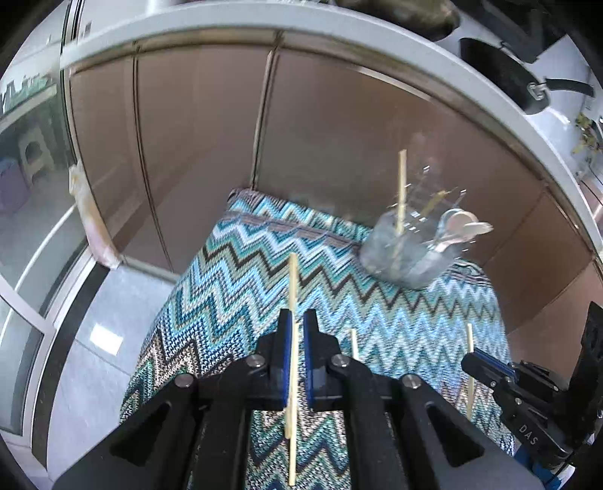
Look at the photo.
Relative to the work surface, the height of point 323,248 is 0 cm.
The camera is 26 cm above the work surface.
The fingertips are 14 cm off the work surface.
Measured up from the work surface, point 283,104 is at 17 cm.
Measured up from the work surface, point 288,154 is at 9 cm.
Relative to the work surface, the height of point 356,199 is 5 cm.
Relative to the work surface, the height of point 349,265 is 0 cm.
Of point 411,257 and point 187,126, point 411,257 is lower.
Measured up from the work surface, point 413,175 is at 13 cm.
